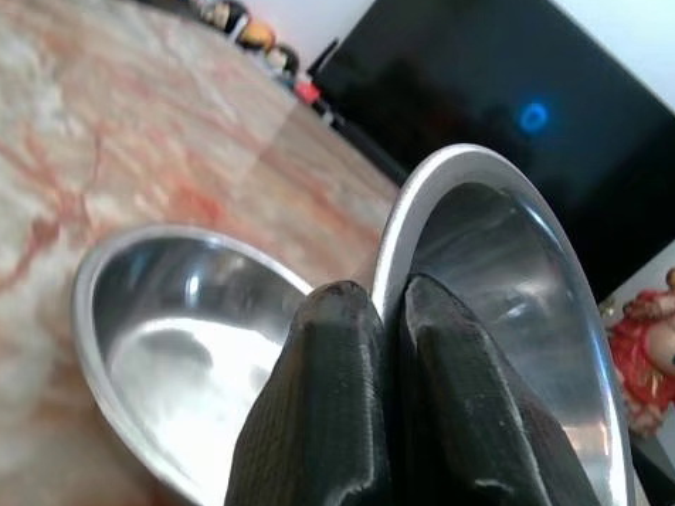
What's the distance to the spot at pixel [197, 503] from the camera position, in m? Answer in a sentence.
Measured from the camera, the spot at pixel [197, 503] is 0.188 m away.
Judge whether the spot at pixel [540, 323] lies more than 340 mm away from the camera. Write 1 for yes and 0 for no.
0
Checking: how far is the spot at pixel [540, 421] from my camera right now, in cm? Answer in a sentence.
The distance from the camera to the spot at pixel [540, 421] is 6.5 cm.
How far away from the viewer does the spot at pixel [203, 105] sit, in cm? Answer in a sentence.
The spot at pixel [203, 105] appears at a camera distance of 63.6 cm.
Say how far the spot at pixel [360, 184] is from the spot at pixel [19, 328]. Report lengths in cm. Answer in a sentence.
The 3D distance between the spot at pixel [360, 184] and the spot at pixel [19, 328] comes to 63.4 cm.
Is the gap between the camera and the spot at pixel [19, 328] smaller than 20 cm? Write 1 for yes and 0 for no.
0
